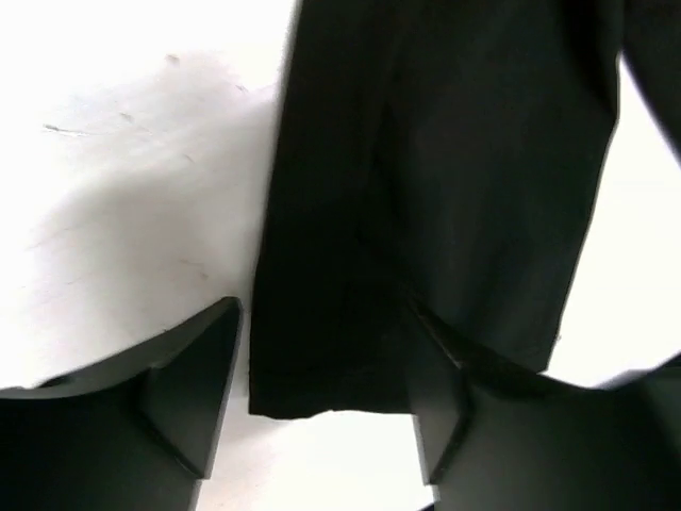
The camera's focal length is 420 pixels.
The spot at column 234, row 385 sits 0.169 m from the camera.
Straight-line distance, the spot at column 356, row 179 to the spot at column 448, row 48: 0.050 m.
The range from the camera to the spot at column 217, row 456 is 0.184 m.
The camera is separated from the spot at column 596, row 121 by 0.162 m.
Between the spot at column 448, row 48 and the spot at column 335, row 263, the greater distance from the camera belongs to the spot at column 335, row 263.
The direct distance between the spot at column 431, row 108 and the spot at column 335, row 263 works out to 0.064 m.
In this image, the depth of the spot at column 356, row 179 is roughly 0.143 m.
